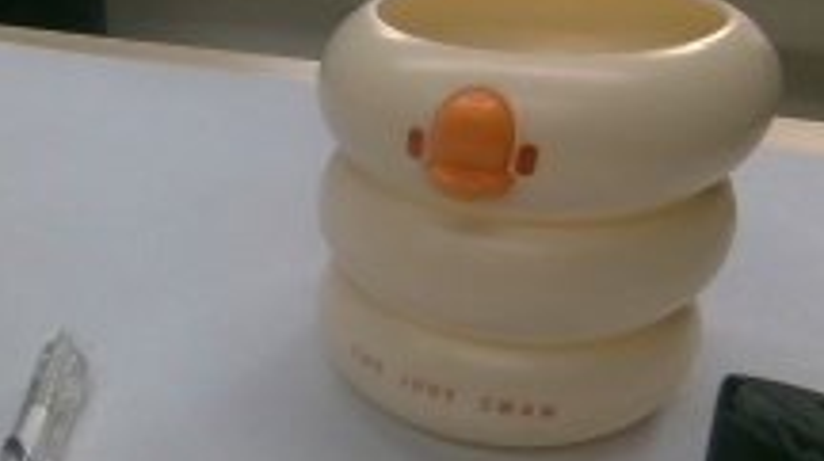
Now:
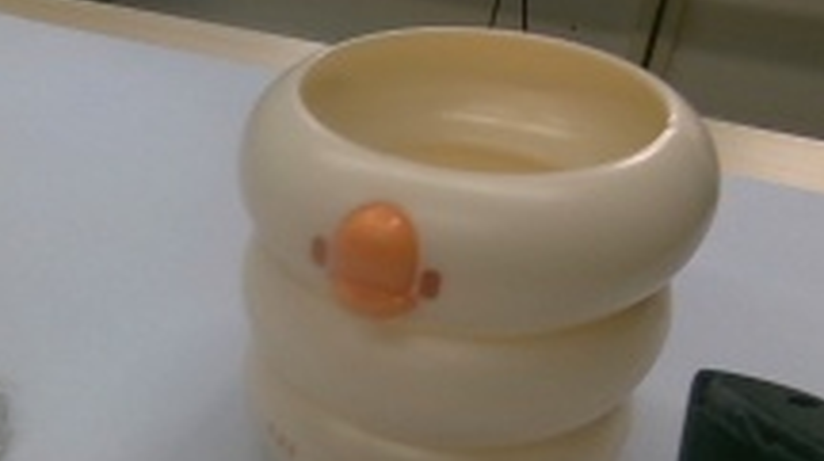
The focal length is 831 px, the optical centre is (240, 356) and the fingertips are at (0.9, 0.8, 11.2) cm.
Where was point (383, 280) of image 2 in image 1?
[481, 159]
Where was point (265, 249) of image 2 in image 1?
[349, 163]
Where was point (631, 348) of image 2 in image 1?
[701, 243]
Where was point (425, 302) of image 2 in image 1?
[522, 179]
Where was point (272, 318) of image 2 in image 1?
[354, 233]
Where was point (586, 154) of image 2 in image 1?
[654, 45]
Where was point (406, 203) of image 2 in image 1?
[499, 86]
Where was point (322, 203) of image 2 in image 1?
[416, 97]
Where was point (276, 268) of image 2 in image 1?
[359, 181]
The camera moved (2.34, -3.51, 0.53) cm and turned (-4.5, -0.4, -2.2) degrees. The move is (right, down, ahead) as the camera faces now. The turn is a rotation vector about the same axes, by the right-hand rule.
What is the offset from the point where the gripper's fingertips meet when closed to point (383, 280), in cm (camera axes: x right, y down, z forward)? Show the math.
Same point in image 1: (481, 159)
Lens distortion: small
Corrected for the turn = (481, 159) rotated by (4.5, 0.4, 2.2) degrees = (501, 98)
Shift in y = 98 − 280 = -182 px
Pixels from centre = 98 − 356 = -258 px
Depth = (focal length × move down − pixels from centre × move ahead) / shift = (831 × (-3.51) − (-258) × 0.53) / (-182) = (-2916.81 − (-136.74)) / (-182) = -2780.07 / (-182) = 15.3 cm
Right of the camera = (x − centre x) × depth / focal length = (383 − 240) × 15.3 / 831 = 2.6 cm
Down from the camera = (y − centre y) × depth / focal length = (280 − 356) × 15.3 / 831 = -1.4 cm
From the fingertips = (right, down, depth) − fingertips = (2.6, -1.4, 15.3) − (0.9, 0.8, 11.2) = (1.7, -2.2, 4.1) cm
Between the fingers? no
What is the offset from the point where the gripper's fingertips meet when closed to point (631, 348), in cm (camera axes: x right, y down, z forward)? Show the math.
Same point in image 1: (701, 243)
Lens distortion: small
Corrected for the turn = (701, 243) rotated by (4.5, 0.4, 2.2) degrees = (720, 193)
Shift in y = 193 − 348 = -155 px
Pixels from centre = 193 − 356 = -163 px
Depth = (focal length × move down − pixels from centre × move ahead) / shift = (831 × (-3.51) − (-163) × 0.53) / (-155) = (-2916.81 − (-86.39)) / (-155) = -2830.42 / (-155) = 18.3 cm
Right of the camera = (x − centre x) × depth / focal length = (631 − 240) × 18.3 / 831 = 8.6 cm
Down from the camera = (y − centre y) × depth / focal length = (348 − 356) × 18.3 / 831 = -0.2 cm
From the fingertips = (right, down, depth) − fingertips = (8.6, -0.2, 18.3) − (0.9, 0.8, 11.2) = (7.7, -1.0, 7.1) cm
Between the fingers? no
